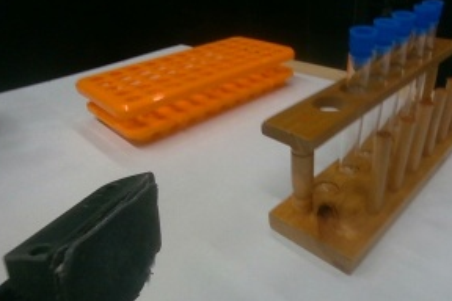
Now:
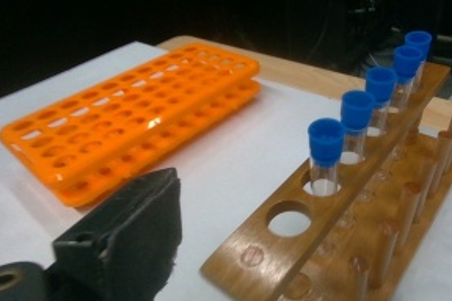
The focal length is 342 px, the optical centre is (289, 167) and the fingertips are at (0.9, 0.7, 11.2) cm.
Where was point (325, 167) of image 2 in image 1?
[360, 65]
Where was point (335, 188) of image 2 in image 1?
[363, 91]
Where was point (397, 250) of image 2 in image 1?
[411, 168]
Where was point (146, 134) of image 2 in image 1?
[199, 87]
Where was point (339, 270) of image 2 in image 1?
[362, 180]
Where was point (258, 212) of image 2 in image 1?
[305, 100]
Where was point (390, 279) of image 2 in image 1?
[405, 188]
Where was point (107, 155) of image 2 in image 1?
[167, 98]
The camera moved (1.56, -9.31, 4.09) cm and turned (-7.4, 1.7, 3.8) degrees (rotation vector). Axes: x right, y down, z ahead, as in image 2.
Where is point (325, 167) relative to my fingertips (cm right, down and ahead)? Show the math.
In image 1: (360, 65)
Lens distortion: small
Without the rotation = (360, 65) rotated by (7.4, -1.7, -3.8) degrees = (344, 11)
Shift in y = 11 − 167 = -156 px
Pixels from centre = 11 − 167 = -156 px
Depth = (focal length × move down − pixels from centre × move ahead) ÷ shift = (342 × (-9.31) − (-156) × 4.09) ÷ (-156) = (-3184.02 − (-638.04)) ÷ (-156) = -2545.98 ÷ (-156) = 16.3 cm
Right of the camera = (x − centre x) × depth ÷ focal length = (325 − 289) × 16.3 ÷ 342 = 1.7 cm
Down from the camera = (y − centre y) × depth ÷ focal length = (167 − 167) × 16.3 ÷ 342 = 0.0 cm
Offset = (right, down, depth) − fingertips = (1.7, 0.0, 16.3) − (0.9, 0.7, 11.2) = (0.8, -0.7, 5.1) cm
Would the fingertips close on that exact spot? no
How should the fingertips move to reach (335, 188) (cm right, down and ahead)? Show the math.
In image 1: (363, 91)
Lens distortion: small
Without the rotation = (363, 91) rotated by (7.4, -1.7, -3.8) degrees = (348, 39)
Shift in y = 39 − 188 = -149 px
Pixels from centre = 39 − 167 = -128 px
Depth = (focal length × move down − pixels from centre × move ahead) ÷ shift = (342 × (-9.31) − (-128) × 4.09) ÷ (-149) = (-3184.02 − (-523.52)) ÷ (-149) = -2660.5 ÷ (-149) = 17.9 cm
Right of the camera = (x − centre x) × depth ÷ focal length = (335 − 289) × 17.9 ÷ 342 = 2.4 cm
Down from the camera = (y − centre y) × depth ÷ focal length = (188 − 167) × 17.9 ÷ 342 = 1.1 cm
Offset = (right, down, depth) − fingertips = (2.4, 1.1, 17.9) − (0.9, 0.7, 11.2) = (1.5, 0.4, 6.7) cm
Would the fingertips close on that exact spot? no
